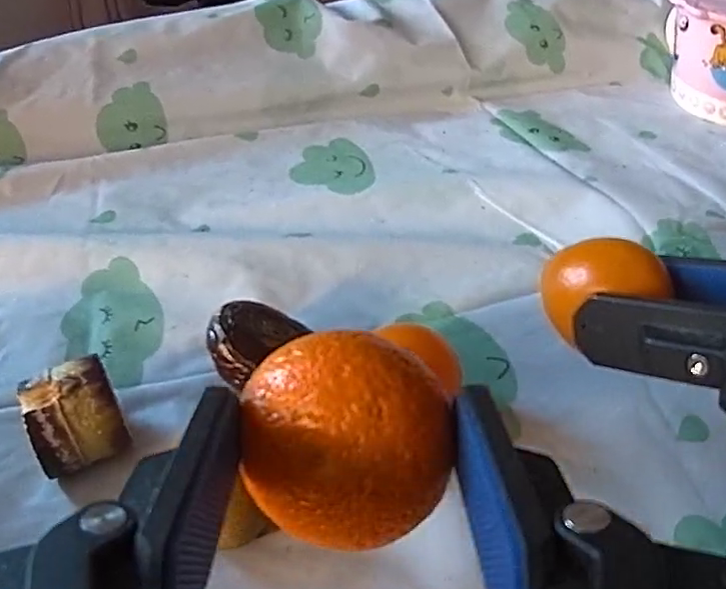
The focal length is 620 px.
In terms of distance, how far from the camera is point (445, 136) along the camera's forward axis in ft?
1.14

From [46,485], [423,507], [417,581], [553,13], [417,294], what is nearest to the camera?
[423,507]

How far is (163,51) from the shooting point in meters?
0.35

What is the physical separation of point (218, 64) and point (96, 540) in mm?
340

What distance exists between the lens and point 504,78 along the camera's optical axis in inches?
15.32

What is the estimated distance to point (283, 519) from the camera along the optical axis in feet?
0.38

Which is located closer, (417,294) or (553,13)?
(417,294)

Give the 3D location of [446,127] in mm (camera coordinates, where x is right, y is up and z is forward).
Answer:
(50, 100, 356)

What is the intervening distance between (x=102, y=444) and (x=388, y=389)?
0.10 metres

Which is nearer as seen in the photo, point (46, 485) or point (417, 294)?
point (46, 485)

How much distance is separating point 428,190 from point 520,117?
0.11m

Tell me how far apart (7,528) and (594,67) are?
44.7 cm

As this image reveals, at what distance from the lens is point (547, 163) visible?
31.0 centimetres

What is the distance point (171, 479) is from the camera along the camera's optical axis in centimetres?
8.8

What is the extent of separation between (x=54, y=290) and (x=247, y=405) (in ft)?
0.56

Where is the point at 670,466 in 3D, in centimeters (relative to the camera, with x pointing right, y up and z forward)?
(9.6, -5.5, 16.9)

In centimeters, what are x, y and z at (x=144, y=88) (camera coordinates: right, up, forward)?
(-13.4, 12.5, 34.4)

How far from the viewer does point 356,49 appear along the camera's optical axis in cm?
36.9

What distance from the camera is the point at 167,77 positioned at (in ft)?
1.14

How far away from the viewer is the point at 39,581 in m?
0.06

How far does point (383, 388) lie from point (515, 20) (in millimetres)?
374

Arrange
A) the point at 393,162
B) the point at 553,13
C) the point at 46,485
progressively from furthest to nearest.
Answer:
1. the point at 553,13
2. the point at 393,162
3. the point at 46,485

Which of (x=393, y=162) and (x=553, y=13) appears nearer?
(x=393, y=162)
